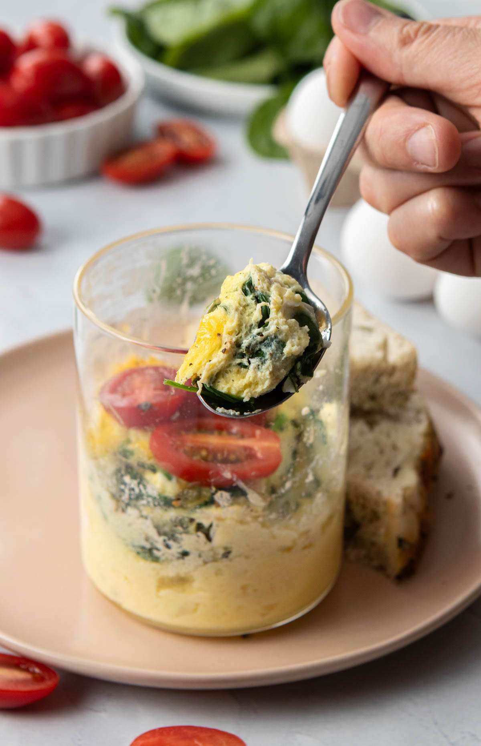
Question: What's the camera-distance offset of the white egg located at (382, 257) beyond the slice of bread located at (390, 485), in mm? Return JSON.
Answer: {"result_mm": 137}

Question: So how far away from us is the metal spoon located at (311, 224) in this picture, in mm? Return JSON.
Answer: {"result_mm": 348}

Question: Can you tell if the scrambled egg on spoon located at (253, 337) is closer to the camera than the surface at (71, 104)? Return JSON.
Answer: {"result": true}

